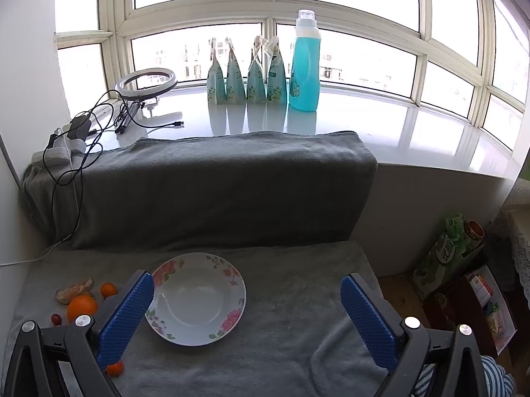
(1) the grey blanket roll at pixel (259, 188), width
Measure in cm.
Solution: 22.5 cm
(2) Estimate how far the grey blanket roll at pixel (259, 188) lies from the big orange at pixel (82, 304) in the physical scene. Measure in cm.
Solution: 38.6 cm
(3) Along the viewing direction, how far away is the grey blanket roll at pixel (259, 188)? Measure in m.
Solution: 0.392 m
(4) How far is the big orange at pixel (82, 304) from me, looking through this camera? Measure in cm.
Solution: 29.5 cm
